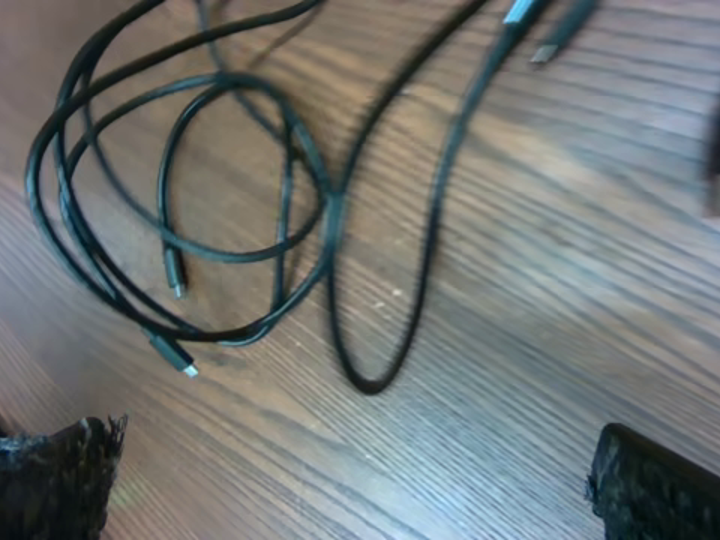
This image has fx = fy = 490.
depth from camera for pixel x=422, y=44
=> Approximately 204mm.
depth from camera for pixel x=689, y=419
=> Approximately 166mm.
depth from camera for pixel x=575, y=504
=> Approximately 187mm.
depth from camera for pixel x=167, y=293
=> Approximately 293mm.
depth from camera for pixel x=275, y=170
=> Approximately 247mm.
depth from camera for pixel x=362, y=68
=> Approximately 219mm.
